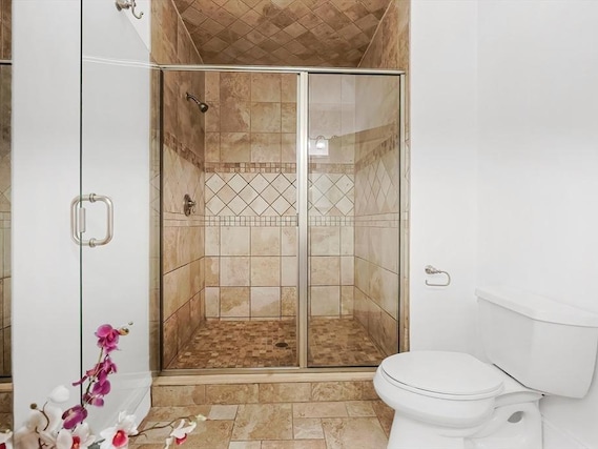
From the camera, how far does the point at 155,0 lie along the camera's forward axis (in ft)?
6.03

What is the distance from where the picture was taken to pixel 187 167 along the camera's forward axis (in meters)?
2.36

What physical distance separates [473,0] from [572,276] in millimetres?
1506

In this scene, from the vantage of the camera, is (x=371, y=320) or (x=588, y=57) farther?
(x=371, y=320)

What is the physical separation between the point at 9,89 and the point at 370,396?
1.94 m

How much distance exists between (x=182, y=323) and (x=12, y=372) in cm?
152

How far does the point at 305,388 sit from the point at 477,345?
944 mm

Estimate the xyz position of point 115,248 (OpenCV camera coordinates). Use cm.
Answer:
(-75, 10, 141)

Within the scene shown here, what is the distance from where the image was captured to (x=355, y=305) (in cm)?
209

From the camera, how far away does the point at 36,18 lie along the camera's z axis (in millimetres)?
861

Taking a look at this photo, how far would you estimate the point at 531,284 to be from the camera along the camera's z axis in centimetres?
150

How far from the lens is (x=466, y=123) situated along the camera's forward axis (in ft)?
6.32

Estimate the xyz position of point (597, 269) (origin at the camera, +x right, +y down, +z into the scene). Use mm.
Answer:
(1000, 152, 1216)

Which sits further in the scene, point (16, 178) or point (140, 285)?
point (140, 285)

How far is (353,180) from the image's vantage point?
204 centimetres

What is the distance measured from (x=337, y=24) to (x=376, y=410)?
7.69 feet

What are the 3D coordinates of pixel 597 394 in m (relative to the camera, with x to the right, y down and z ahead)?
(1.01, 0.58, 1.23)

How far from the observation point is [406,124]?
76.8 inches

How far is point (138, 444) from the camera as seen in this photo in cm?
150

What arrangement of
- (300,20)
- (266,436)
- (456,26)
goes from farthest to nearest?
(300,20), (456,26), (266,436)

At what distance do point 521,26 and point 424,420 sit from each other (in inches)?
64.6

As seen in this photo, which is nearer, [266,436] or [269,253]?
[266,436]

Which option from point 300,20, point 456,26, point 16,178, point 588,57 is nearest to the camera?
point 16,178
